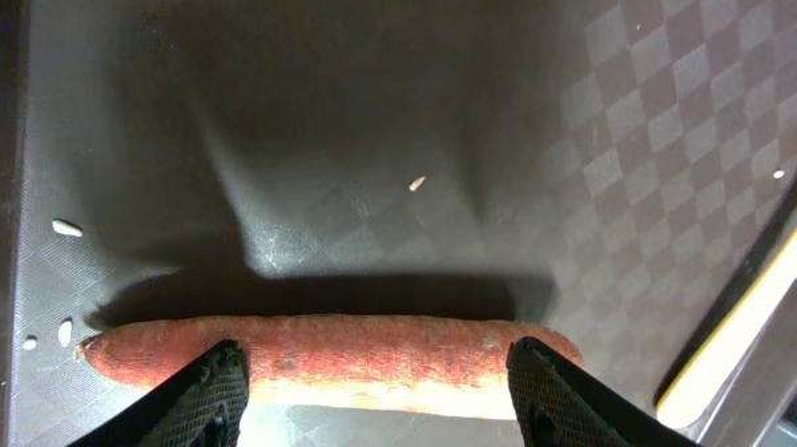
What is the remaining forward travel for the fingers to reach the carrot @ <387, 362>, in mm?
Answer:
About 6 millimeters
